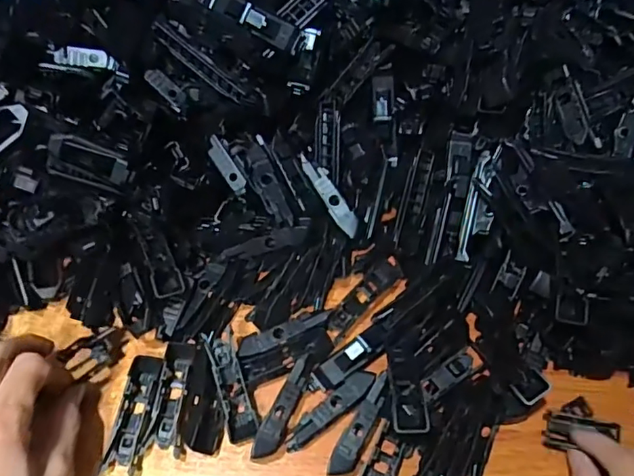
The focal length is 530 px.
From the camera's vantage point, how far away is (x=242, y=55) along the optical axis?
336 mm

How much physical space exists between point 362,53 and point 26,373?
0.288 metres

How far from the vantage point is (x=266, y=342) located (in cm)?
33.6

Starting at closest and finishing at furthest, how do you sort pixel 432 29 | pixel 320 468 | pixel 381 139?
pixel 320 468, pixel 432 29, pixel 381 139

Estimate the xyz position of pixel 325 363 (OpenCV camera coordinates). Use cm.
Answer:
(0.5, 8.1, 34.1)

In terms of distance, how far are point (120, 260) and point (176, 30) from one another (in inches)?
5.99

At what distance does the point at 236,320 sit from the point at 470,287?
160mm

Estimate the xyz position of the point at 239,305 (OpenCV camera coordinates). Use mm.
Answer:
(-53, 46, 361)

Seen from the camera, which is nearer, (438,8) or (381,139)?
(438,8)

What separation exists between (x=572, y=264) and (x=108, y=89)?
1.006 feet

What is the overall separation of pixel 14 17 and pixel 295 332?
0.841 ft

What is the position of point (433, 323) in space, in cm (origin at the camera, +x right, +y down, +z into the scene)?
(7.6, 5.6, 34.4)

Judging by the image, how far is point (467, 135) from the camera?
1.231ft

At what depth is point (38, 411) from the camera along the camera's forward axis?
0.976ft

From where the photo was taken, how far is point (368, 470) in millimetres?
308

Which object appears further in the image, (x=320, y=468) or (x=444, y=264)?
(x=444, y=264)

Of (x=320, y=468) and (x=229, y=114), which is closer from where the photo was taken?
(x=320, y=468)

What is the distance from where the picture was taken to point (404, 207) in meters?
0.371

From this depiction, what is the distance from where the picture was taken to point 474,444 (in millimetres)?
306

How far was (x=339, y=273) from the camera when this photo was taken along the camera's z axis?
36.1 cm

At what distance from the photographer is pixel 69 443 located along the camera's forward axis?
0.283 metres

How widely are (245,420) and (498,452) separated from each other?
15.5 cm

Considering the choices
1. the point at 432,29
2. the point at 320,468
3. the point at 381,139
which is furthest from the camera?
the point at 381,139
